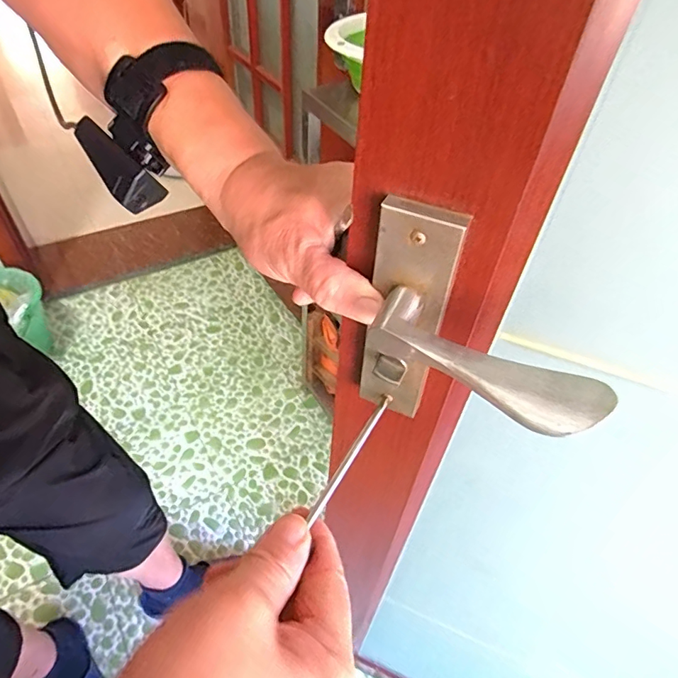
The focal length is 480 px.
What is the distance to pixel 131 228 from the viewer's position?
5.640 ft

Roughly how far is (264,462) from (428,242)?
43.24 inches

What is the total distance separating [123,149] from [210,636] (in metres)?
0.29

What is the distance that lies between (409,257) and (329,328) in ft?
2.87

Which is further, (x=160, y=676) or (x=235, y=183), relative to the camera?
(x=235, y=183)

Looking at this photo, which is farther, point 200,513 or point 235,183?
point 200,513

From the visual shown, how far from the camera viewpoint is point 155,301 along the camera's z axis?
1549 mm

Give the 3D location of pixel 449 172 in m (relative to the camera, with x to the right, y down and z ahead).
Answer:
(0.048, -0.072, 0.208)

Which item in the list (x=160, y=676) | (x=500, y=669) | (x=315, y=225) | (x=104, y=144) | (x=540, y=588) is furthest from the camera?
(x=500, y=669)

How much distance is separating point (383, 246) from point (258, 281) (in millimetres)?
1431

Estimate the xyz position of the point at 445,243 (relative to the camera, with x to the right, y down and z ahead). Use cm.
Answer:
(4.9, -4.4, 22.0)

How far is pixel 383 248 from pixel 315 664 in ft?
0.59

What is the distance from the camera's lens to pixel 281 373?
1.41 metres

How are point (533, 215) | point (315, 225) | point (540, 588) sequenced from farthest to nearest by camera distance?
point (540, 588)
point (315, 225)
point (533, 215)

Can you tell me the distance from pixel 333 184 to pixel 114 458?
49.8cm

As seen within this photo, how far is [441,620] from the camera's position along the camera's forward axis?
60.8 cm

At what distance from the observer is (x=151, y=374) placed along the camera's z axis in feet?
4.51

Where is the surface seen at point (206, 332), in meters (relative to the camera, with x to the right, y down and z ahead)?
(-0.406, -0.019, 1.480)

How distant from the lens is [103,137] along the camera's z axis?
330 millimetres

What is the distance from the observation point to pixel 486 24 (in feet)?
0.55

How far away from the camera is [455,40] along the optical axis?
0.17 m

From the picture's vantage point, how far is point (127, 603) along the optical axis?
1.01 m

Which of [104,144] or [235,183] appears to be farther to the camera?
[104,144]
